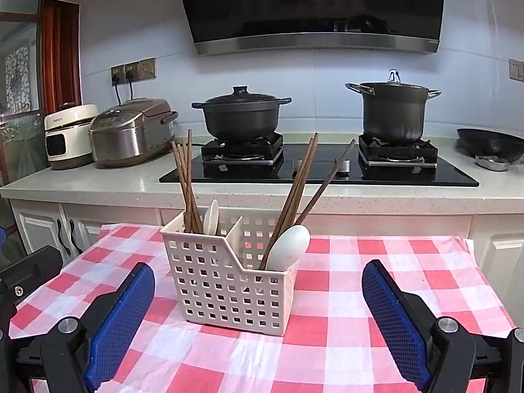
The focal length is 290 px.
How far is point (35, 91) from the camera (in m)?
1.09
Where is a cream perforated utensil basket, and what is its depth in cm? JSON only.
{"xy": [219, 289], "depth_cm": 33.1}
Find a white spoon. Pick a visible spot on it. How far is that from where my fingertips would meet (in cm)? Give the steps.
Where the fingertips would meet: pixel (261, 269), depth ≈ 12.9 cm
White spoon: pixel (292, 244), depth ≈ 29.2 cm
Forward = object depth − fingertip depth = 29.2 − 12.9 = 16.3 cm
Right of the fingertips ≈ 3.3 cm
Down from the fingertips ≈ 2.0 cm
Total distance = √(forward² + right² + down²) = √(16.3² + 3.3² + 2.0²) = 16.8 cm
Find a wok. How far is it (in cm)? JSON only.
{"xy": [480, 142], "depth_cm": 76.7}
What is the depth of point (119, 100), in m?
1.22
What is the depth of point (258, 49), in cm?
103.8
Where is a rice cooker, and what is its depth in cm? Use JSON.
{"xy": [67, 127], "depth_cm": 91.9}
